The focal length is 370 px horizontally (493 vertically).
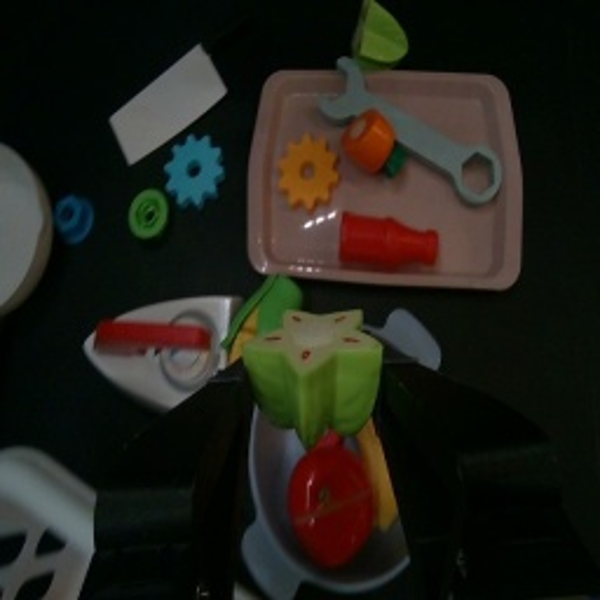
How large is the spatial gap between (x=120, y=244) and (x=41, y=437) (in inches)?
5.29

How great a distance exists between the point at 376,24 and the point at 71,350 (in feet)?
1.09

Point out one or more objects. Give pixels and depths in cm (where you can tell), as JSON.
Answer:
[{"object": "orange gear", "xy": [308, 169], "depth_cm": 31.5}, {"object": "pink tray", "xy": [481, 247], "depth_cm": 29.5}, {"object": "starfruit", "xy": [319, 376]}, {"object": "red cylinder", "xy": [390, 240], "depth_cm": 27.5}, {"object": "red fruit", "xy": [329, 505], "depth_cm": 21.1}, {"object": "wrench", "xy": [446, 146]}]

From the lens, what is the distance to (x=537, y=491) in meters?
0.07

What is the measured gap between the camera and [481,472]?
0.07 meters

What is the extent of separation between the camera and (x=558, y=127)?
312 mm

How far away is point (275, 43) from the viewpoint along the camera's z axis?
1.154ft

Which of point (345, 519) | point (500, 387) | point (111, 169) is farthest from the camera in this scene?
point (111, 169)

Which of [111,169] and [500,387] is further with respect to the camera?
[111,169]

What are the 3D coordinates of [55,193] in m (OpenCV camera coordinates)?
(-0.230, -0.077, 0.340)

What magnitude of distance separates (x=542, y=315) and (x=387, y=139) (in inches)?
6.19

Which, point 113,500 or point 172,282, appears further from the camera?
point 172,282

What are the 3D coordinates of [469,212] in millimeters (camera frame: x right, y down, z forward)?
(139, -56, 301)

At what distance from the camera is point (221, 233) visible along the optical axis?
31.6cm

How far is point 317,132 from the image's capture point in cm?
32.7

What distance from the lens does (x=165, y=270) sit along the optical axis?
0.31 meters

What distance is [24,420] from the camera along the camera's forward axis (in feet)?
0.99

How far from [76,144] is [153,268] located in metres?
0.13
